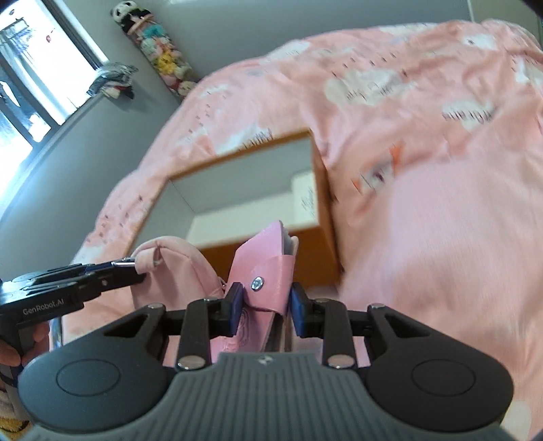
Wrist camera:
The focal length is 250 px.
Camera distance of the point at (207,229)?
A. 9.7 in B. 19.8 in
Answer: B
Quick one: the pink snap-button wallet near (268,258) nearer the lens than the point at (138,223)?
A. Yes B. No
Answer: A
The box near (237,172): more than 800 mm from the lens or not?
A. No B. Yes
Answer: A
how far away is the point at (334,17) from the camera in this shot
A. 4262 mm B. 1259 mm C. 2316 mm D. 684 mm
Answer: B
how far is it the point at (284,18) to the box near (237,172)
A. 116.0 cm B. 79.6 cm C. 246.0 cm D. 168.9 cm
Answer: D
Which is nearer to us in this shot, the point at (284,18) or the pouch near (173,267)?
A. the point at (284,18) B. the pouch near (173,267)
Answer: B
